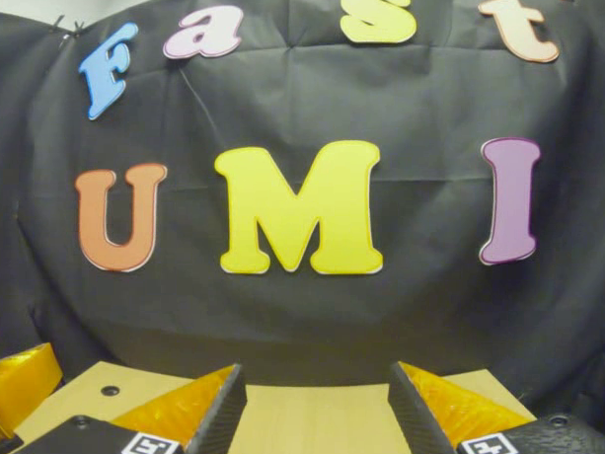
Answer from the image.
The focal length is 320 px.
Which of the spot at pixel [399, 331] and the spot at pixel [269, 452] is at the greater distance from the camera?
the spot at pixel [399, 331]
camera to the spot at pixel [495, 331] distance pls
Measure in cm.
52.7 cm
Next: the spot at pixel [314, 337] or the spot at pixel [513, 228], which is closer to the camera?
the spot at pixel [513, 228]
